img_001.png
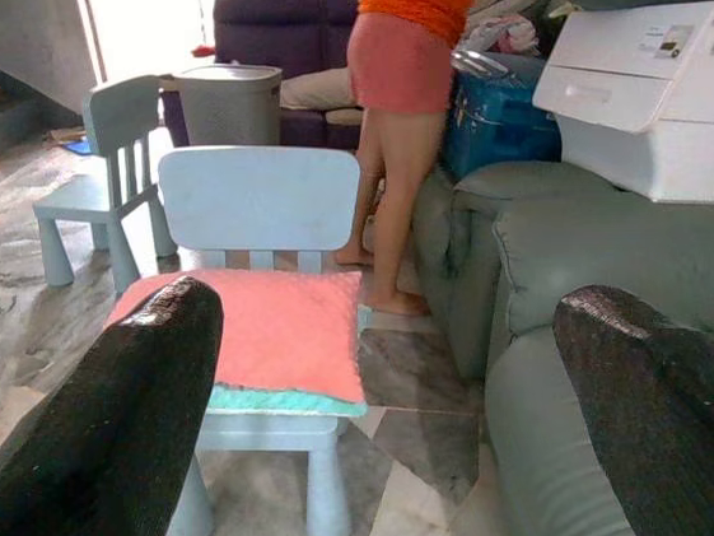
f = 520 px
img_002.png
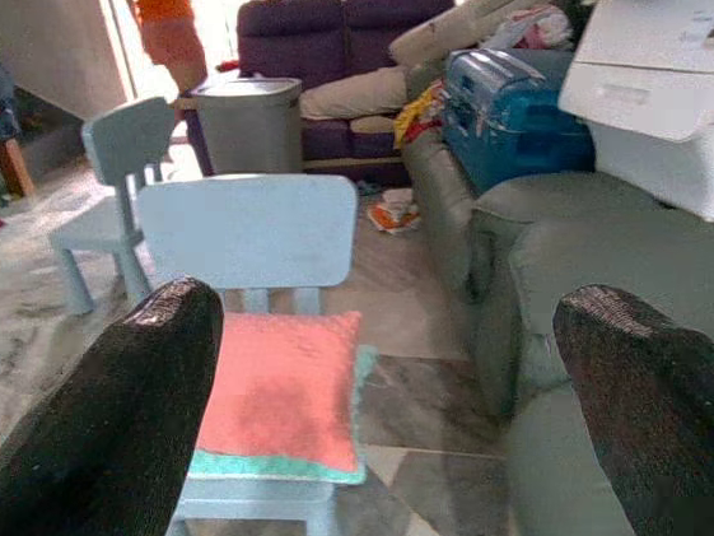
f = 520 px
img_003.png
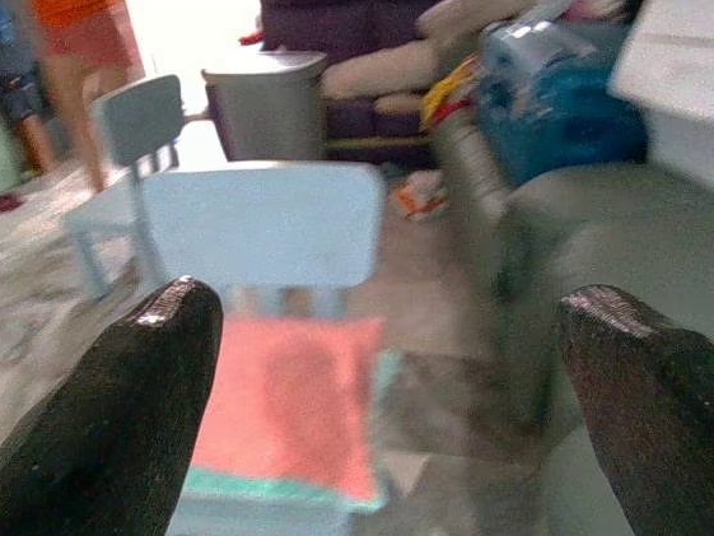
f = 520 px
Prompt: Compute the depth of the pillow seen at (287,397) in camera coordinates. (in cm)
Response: 64.6cm

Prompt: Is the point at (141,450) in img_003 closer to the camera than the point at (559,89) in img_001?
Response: yes

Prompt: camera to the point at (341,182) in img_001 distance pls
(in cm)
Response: 95.3cm

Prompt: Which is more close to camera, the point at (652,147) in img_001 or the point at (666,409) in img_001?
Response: the point at (666,409) in img_001

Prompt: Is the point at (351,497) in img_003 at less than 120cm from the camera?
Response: yes

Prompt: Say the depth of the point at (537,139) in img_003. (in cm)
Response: 95.1cm

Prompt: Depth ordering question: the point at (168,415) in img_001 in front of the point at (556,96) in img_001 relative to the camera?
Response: yes

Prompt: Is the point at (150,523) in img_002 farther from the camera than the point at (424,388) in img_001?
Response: no

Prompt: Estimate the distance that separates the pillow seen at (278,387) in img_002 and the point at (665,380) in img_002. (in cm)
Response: 67.4cm

